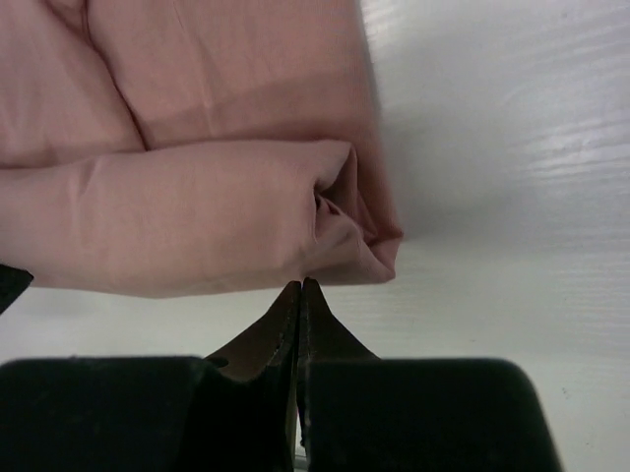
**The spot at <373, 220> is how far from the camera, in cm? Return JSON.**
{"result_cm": 16.1}

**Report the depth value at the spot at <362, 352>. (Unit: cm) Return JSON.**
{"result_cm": 8.3}

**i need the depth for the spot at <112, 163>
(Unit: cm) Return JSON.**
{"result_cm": 16.9}

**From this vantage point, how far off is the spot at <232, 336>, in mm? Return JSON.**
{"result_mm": 234}

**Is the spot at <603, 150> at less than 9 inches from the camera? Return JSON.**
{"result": true}

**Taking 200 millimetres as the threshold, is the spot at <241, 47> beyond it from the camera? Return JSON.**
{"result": false}

